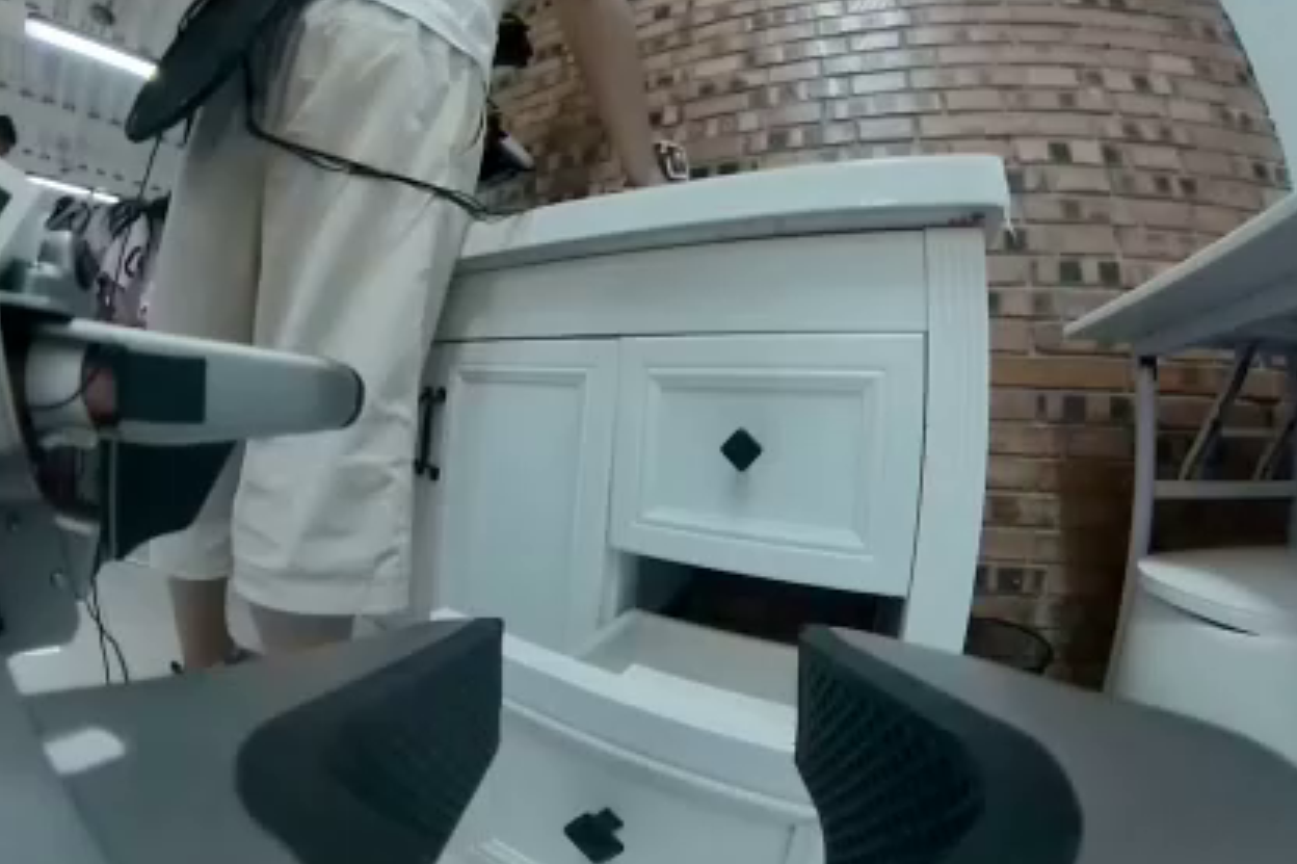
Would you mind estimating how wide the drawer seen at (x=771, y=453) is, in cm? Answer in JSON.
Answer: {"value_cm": 27.5}
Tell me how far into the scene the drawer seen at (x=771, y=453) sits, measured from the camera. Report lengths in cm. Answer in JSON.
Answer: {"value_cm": 40.7}
